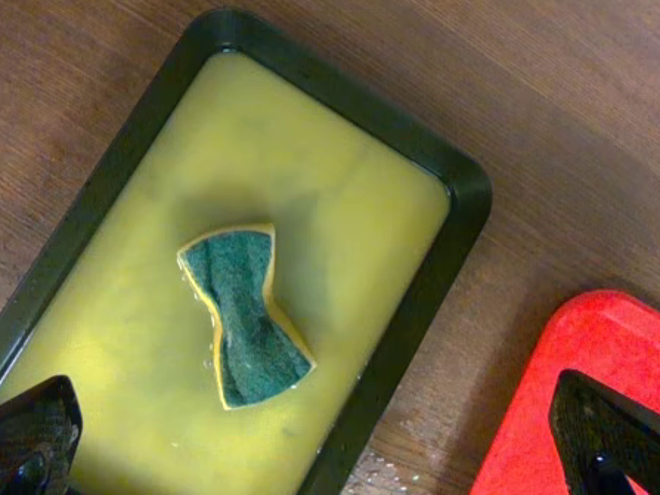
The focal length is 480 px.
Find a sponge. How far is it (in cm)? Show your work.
Location: (263, 359)
Edges: (221, 229), (272, 397)
Apparent span = sqrt((272 - 221)^2 + (397 - 229)^2) = 176 px
Real span ≈ 9.1 cm
Distance from the camera = focal length * real span / apparent span = 480 * 9.1 / 176 = 24.8 cm
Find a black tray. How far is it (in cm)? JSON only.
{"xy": [226, 28], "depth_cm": 26.2}
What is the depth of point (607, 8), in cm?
33.4
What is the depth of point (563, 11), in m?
0.33
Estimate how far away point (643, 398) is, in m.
0.32
